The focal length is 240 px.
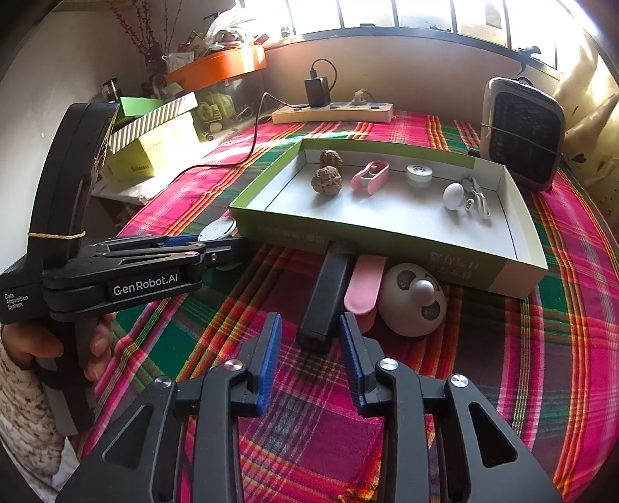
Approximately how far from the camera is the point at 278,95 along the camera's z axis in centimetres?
57.4

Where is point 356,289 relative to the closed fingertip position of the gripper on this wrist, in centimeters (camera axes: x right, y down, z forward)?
(2.6, -2.0, 0.0)

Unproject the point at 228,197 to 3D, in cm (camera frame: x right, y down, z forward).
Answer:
(-9.4, -7.4, 26.7)

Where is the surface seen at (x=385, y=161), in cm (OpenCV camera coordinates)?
(8.1, -10.2, 22.5)

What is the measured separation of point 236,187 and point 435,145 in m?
0.291

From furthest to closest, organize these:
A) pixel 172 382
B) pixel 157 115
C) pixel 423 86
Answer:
pixel 423 86
pixel 157 115
pixel 172 382

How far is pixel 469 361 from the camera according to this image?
10.7cm

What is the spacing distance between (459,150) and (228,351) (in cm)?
37.7

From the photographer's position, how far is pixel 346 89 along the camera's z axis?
0.495 m

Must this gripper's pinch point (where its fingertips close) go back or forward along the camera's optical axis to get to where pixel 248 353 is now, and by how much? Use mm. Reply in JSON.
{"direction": "back", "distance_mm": 43}

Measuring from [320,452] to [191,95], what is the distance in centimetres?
60.3

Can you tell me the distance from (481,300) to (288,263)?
14.5 centimetres

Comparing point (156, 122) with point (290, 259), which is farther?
point (156, 122)

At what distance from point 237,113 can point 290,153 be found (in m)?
0.423

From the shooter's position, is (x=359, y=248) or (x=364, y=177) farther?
(x=364, y=177)

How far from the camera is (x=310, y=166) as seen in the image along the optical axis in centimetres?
27.6

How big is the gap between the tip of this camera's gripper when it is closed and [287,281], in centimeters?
4.8

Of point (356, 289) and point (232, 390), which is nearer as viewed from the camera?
point (232, 390)

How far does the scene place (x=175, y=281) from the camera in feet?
0.324

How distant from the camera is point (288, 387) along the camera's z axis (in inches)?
4.71

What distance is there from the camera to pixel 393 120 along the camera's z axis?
1.262 feet

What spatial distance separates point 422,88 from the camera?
1.317ft

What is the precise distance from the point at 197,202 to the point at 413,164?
0.262 m

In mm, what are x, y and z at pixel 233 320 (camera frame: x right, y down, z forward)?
(-51, 42, 155)

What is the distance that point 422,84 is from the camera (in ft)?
1.296

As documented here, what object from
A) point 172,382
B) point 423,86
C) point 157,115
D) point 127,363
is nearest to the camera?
point 172,382

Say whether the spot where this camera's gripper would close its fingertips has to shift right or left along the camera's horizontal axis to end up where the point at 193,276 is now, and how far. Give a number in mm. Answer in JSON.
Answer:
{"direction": "left", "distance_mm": 56}
